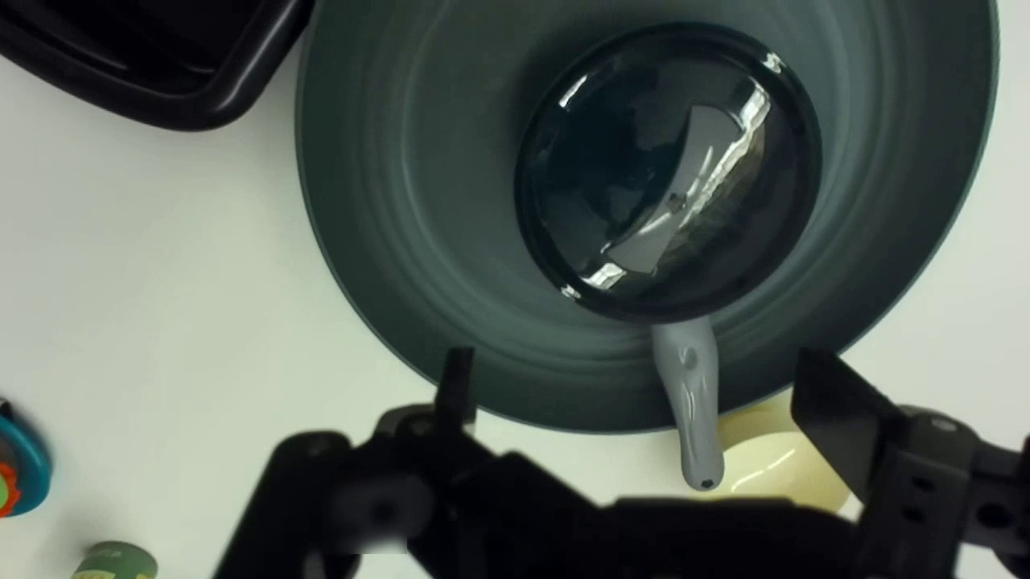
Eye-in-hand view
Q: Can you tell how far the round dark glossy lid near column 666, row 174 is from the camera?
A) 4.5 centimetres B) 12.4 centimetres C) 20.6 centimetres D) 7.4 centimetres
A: C
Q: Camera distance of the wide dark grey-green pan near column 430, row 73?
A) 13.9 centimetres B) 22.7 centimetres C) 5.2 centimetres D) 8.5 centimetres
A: B
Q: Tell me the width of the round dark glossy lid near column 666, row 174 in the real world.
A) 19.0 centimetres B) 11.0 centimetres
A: B
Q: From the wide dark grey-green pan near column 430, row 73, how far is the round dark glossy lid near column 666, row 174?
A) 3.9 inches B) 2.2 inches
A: A
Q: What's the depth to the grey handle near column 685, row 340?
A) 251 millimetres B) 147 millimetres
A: A
